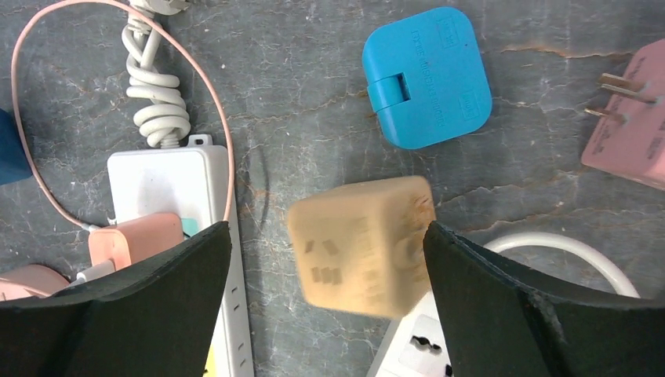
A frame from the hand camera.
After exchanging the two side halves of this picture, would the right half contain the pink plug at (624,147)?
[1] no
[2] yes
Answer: [1] no
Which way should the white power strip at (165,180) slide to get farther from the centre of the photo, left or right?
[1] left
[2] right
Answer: [1] left
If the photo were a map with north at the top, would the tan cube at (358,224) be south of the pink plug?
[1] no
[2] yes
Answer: [2] yes
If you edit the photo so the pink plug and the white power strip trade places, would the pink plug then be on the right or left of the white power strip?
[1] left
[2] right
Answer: [1] left
